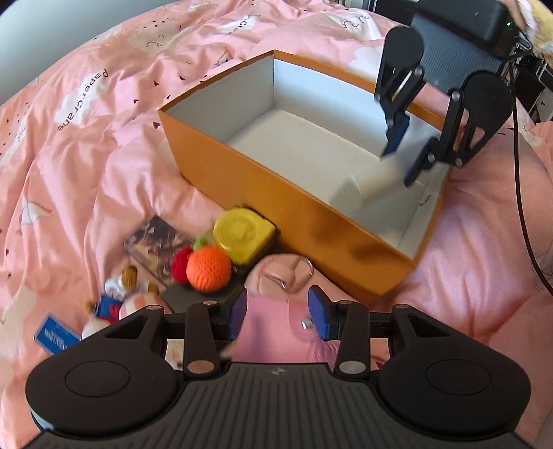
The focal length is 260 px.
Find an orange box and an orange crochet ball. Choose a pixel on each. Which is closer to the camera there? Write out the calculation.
Orange box: pixel (269, 136), depth ≈ 38.6 cm
Orange crochet ball: pixel (210, 267), depth ≈ 21.9 cm
Comparison: 21.9 < 38.6
Closer: orange crochet ball
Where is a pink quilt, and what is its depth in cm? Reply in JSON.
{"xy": [87, 165], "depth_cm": 32.1}
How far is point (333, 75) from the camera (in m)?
0.307
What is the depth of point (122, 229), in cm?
27.4
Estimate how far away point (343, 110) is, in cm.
34.7
